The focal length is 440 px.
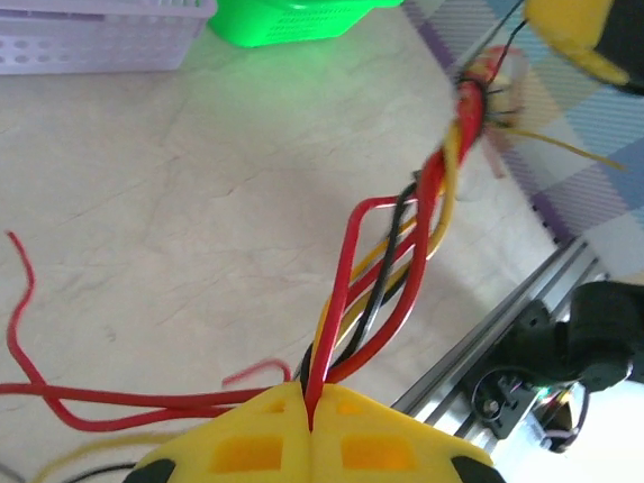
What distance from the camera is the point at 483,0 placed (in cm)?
68.9

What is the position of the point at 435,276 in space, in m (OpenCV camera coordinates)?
(0.124, 0.039, 0.488)

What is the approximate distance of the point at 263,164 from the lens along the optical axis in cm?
42.3

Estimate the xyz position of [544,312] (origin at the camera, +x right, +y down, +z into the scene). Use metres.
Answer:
(0.277, 0.089, 0.555)

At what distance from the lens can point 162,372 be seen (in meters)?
0.301

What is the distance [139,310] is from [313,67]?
350 mm

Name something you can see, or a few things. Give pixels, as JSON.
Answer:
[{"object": "cables", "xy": [456, 140]}]

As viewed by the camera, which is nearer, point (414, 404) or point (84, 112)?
point (84, 112)

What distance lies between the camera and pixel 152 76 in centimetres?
39.4

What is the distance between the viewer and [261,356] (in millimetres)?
344

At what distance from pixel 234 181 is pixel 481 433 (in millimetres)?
339

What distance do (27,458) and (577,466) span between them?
1.736 ft

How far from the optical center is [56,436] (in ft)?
0.838

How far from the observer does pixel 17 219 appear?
0.950 feet

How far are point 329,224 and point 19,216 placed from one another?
258 millimetres

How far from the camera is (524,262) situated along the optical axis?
59.3 centimetres

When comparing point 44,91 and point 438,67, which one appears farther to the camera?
point 438,67

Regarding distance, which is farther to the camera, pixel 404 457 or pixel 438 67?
pixel 438 67
